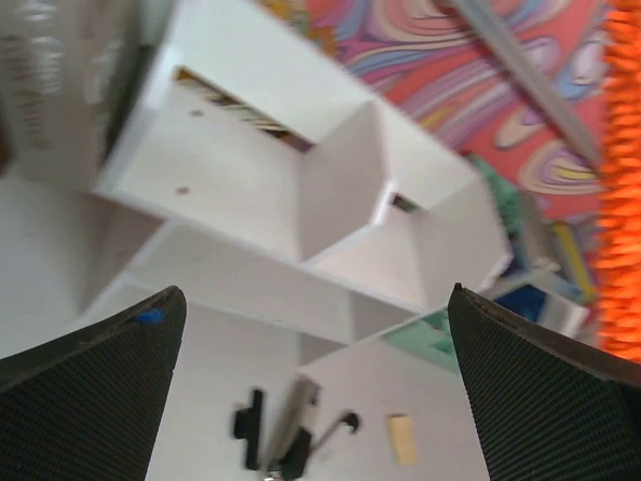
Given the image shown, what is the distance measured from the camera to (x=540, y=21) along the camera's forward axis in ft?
2.147

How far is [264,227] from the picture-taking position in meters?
0.393

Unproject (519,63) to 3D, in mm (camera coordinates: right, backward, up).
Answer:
(309, -654, 275)

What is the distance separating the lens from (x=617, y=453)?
2.52 inches

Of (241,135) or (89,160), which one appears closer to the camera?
(89,160)

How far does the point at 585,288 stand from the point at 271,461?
0.713 m

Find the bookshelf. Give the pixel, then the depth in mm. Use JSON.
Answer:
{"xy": [331, 191], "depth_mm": 415}

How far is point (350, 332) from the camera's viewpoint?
1.951ft

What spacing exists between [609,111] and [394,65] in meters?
0.421

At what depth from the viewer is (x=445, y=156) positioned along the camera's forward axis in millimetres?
484

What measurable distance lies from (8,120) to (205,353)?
1.336ft

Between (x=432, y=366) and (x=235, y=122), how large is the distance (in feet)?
2.226

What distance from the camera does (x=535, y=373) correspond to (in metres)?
0.088

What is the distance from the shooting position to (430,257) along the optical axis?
21.11 inches

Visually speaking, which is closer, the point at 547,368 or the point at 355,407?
the point at 547,368

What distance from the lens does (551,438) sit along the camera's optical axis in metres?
0.082

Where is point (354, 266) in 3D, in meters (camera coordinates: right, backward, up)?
(0.037, -0.457, -0.028)

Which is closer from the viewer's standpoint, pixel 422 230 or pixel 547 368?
pixel 547 368
